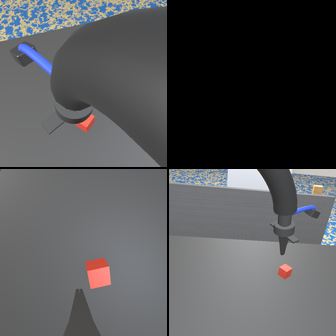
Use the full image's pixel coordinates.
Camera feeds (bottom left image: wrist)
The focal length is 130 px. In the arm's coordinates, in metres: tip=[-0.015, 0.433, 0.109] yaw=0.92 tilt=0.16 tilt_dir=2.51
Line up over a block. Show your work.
Block: at (98, 273)
Spot straight below the gripper: (77, 267)
Error right in the picture ≈ 0.030 m
Error up in the picture ≈ 0.007 m (measured in the arm's xy plane; from this camera angle, the point appears below the landing spot)
Picture right, in the arm's axes = (cos(yaw), sin(yaw)) = (cos(0.92), sin(0.92)) = (0.606, 0.796)
Picture up, in the arm's axes = (-sin(yaw), cos(yaw)) = (-0.796, 0.606)
Move = error right × picture right + error up × picture up = 0.030 × (0.606, 0.796) + 0.007 × (-0.796, 0.606) = (0.013, 0.028) m
Target = tip + move = (-0.015, 0.433) + (0.013, 0.028) = (-0.002, 0.461) m
Length of the move = √(0.013² + 0.028²) = 0.031 m
Lined up before the move (within 0.02 m)? 0.031 ≥ 0.02, so no
